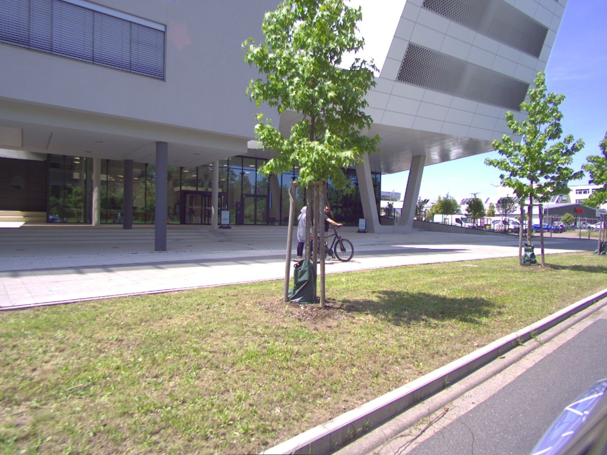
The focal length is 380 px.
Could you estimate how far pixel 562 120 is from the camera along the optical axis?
38.6ft

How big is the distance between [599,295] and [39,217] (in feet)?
102

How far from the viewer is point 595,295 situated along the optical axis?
25.6 feet

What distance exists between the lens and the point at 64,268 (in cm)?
853

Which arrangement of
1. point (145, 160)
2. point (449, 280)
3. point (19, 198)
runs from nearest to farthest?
1. point (449, 280)
2. point (145, 160)
3. point (19, 198)

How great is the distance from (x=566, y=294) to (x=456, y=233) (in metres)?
28.0

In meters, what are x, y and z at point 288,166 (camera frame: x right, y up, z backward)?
(-0.21, 0.83, -5.32)

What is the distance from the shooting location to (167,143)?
48.2 feet

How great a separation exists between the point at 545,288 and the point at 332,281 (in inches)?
174

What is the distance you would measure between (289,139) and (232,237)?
54.3ft

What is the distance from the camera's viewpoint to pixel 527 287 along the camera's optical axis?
824 cm

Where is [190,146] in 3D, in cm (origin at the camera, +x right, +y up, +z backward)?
(-473, 326, -1540)

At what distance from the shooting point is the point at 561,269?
437 inches

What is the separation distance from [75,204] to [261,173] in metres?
24.3

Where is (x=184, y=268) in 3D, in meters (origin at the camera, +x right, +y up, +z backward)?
(-3.00, -1.00, -9.31)

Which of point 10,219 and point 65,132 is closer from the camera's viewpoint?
point 65,132

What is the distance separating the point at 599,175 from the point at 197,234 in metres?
19.3

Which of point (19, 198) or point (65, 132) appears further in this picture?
point (19, 198)

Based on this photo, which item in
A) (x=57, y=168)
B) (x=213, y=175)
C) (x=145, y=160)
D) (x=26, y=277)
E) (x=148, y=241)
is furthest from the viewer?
(x=57, y=168)

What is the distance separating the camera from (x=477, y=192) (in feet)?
152

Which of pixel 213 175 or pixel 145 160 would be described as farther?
pixel 213 175

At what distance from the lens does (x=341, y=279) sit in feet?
26.7

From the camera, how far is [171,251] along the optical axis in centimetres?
1452
